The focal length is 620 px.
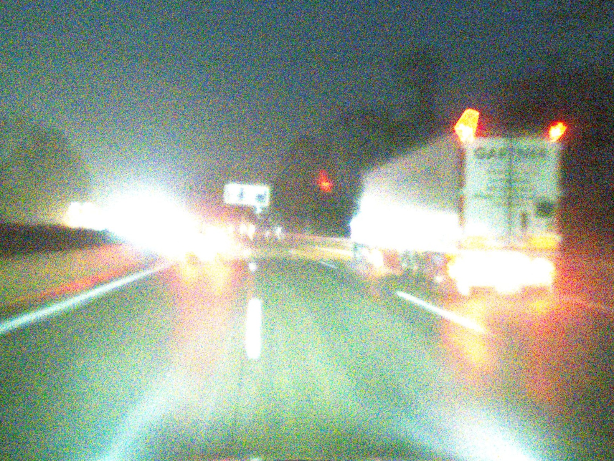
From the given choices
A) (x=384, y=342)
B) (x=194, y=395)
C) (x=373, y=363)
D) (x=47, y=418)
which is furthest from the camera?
(x=384, y=342)

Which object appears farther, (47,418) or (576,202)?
(576,202)

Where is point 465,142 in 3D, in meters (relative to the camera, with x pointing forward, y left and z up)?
(14.33, -3.64, 1.92)

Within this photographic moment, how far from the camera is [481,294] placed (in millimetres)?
14185

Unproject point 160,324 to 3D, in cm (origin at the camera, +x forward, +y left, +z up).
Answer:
(1047, 249, -152)

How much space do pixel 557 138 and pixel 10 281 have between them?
40.9ft

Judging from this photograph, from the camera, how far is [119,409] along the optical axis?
17.7 ft

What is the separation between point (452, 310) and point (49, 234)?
43.8 ft

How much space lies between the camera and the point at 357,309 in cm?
1252

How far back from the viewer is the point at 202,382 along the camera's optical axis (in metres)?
6.42

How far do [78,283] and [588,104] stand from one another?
13.5 meters

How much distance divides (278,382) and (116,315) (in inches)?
239

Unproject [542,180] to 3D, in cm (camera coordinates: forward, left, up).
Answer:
(1434, -541, 109)

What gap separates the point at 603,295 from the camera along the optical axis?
14.2 metres

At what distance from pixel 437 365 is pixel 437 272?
7.29 metres

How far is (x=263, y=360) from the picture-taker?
7.60 meters

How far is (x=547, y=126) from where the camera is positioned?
1435cm

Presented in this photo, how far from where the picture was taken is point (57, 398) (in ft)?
18.7

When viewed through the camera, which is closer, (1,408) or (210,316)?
(1,408)

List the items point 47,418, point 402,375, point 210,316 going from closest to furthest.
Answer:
point 47,418, point 402,375, point 210,316

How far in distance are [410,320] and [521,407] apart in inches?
211

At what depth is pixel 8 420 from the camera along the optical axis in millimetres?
5033

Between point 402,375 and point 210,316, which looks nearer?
point 402,375
